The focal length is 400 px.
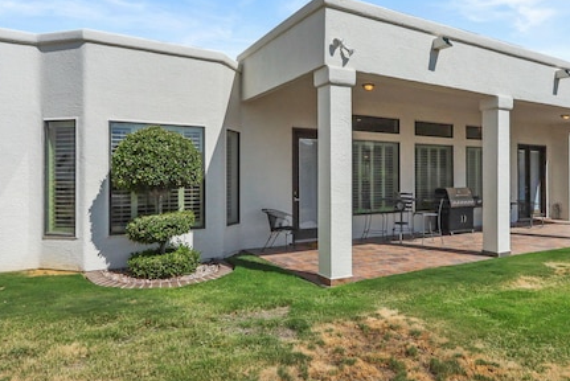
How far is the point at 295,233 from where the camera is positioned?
8.80 meters

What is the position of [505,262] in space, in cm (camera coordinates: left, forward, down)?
(-375, 650, 122)

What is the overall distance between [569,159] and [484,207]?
294 inches

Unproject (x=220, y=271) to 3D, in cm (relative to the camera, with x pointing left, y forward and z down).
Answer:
(101, 673, 130)

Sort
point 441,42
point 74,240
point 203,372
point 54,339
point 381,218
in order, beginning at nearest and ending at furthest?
point 203,372 → point 54,339 → point 441,42 → point 74,240 → point 381,218

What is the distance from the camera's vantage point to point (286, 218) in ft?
27.9

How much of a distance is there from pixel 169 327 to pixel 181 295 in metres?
1.15

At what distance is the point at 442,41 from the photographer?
5865mm

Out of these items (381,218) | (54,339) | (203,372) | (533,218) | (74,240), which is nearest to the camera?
(203,372)

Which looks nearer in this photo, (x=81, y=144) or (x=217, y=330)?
(x=217, y=330)

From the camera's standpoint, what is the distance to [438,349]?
3.53 m

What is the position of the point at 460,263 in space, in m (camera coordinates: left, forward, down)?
(-2.98, 6.56, 1.24)

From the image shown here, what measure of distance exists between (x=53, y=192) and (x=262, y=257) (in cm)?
366

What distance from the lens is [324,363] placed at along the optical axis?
3424mm

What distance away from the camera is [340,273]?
5597 millimetres

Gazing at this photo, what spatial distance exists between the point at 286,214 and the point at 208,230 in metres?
1.60

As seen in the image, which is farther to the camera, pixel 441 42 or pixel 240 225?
pixel 240 225

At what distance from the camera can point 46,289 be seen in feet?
19.8

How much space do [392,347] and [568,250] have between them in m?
6.03

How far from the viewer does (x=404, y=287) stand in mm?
5302

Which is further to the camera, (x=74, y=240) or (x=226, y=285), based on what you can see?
(x=74, y=240)

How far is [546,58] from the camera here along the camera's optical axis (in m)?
7.36

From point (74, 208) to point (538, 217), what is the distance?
510 inches
